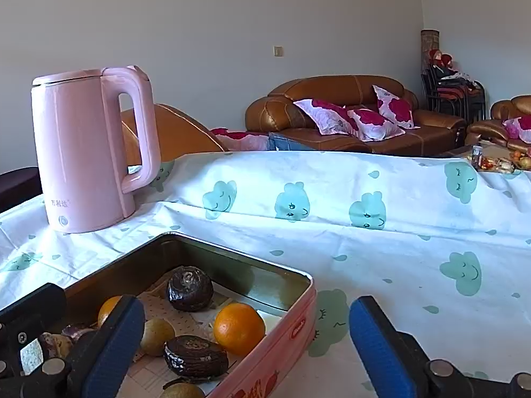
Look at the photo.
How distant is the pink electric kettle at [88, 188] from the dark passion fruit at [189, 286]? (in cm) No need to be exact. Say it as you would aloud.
Twenty-four centimetres
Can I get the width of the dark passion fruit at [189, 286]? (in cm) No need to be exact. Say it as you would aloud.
Four centimetres
